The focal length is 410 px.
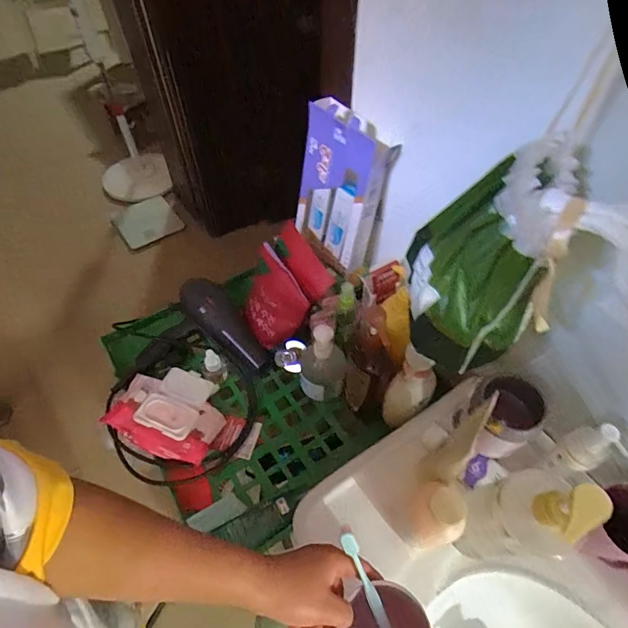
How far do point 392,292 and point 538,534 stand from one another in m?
0.374

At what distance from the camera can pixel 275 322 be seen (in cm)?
76.5

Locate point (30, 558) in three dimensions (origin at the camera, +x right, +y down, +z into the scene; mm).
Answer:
(-198, 171, 287)

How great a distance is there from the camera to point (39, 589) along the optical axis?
290 mm

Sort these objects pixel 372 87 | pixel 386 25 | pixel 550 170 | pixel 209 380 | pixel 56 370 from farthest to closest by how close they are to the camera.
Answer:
pixel 56 370
pixel 209 380
pixel 372 87
pixel 386 25
pixel 550 170

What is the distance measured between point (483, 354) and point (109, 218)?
2202 millimetres

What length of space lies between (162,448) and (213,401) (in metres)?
0.125

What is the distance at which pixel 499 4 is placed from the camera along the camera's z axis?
0.466 m

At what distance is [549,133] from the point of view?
1.128ft

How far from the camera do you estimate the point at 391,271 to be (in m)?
0.643

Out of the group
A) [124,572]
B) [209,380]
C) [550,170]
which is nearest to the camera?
[124,572]

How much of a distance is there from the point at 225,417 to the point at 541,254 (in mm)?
573

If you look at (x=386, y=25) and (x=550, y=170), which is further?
(x=386, y=25)

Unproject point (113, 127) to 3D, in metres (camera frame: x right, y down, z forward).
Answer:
(-1.123, -1.045, 2.299)

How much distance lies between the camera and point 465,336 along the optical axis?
0.444 meters

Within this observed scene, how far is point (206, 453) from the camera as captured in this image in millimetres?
686

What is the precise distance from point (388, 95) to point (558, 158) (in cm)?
31.8

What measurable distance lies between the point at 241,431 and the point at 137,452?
167 mm

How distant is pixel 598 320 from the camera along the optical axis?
45.5 centimetres

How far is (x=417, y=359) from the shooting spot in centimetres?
55.3

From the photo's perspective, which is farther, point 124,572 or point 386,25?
point 386,25

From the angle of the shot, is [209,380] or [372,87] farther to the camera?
[209,380]

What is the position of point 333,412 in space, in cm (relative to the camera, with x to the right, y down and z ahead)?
(3.5, 17.5, 73.1)
